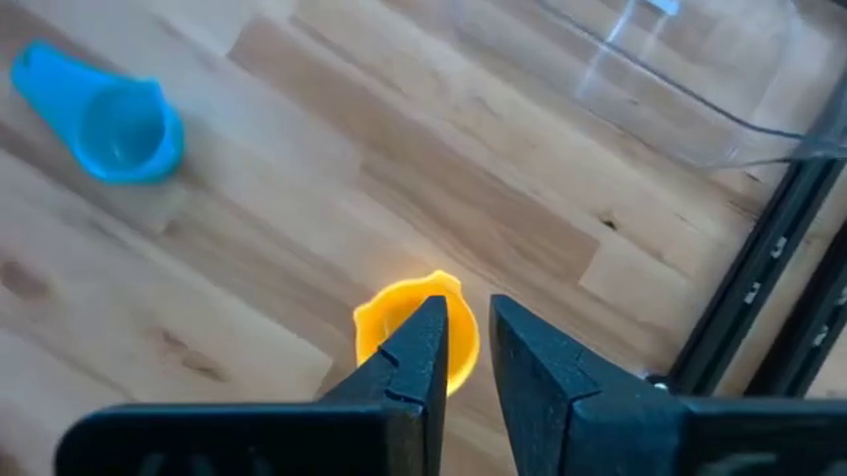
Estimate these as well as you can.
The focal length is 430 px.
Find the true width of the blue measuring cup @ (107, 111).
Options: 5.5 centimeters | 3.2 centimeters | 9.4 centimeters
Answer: 5.5 centimeters
